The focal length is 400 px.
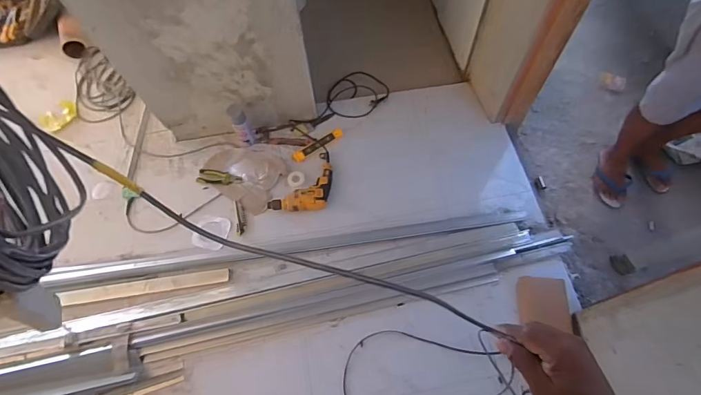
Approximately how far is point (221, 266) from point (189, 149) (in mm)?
556

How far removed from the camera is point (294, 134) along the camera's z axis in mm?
1707

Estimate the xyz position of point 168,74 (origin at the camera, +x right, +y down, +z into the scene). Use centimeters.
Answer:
(-62.4, -42.1, 138.0)

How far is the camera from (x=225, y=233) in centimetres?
153.8

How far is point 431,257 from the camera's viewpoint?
1.46 m

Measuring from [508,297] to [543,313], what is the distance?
0.375 ft

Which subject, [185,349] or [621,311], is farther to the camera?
[185,349]

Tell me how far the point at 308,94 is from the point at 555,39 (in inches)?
35.15

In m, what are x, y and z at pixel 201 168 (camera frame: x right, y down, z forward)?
(-0.621, -0.122, 1.677)

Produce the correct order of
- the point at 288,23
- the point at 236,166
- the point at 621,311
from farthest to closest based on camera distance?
the point at 236,166 > the point at 288,23 > the point at 621,311

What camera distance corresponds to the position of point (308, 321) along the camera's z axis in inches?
55.34

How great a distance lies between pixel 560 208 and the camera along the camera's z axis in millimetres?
1653

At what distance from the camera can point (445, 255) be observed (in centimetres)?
144.6

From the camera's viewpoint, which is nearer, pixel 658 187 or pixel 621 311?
pixel 621 311

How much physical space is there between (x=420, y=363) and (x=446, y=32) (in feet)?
4.92

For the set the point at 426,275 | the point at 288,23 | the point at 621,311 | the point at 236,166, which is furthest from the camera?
the point at 236,166

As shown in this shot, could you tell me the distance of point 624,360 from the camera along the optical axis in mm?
1123

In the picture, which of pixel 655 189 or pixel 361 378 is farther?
pixel 655 189

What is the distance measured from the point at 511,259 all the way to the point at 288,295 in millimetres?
800

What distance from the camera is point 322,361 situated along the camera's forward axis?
135.2 cm

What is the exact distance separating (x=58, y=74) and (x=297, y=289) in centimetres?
153.1

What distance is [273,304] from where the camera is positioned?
1429 mm

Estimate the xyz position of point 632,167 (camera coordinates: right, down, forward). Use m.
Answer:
(1.148, -0.122, 1.643)
